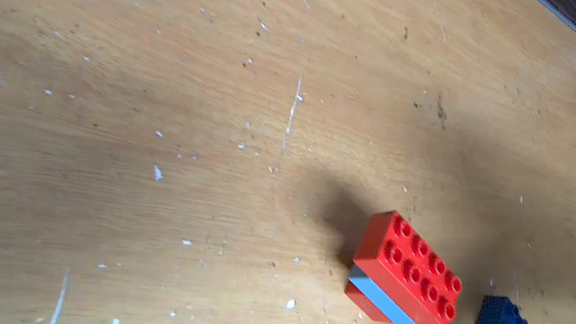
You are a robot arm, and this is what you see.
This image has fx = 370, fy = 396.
Judging from the image, the red block @ (398, 260) is about 3in long.
From the look of it, the red block @ (398, 260) is 8in from the camera.
